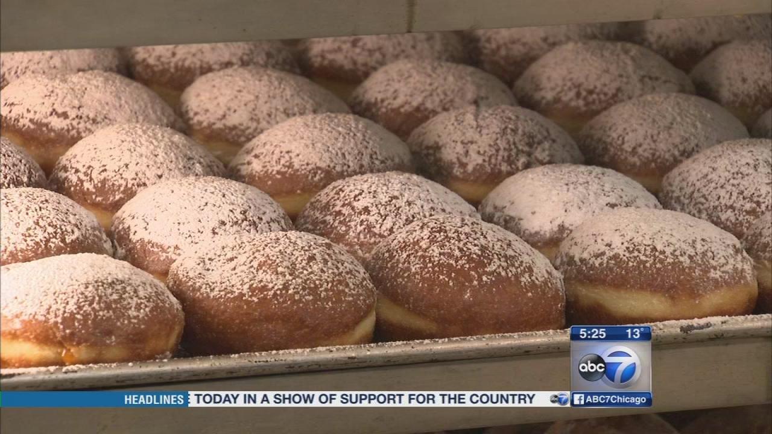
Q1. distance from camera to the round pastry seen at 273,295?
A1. 658 mm.

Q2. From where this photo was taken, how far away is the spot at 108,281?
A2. 639 mm.

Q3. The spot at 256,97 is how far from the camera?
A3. 890 mm.

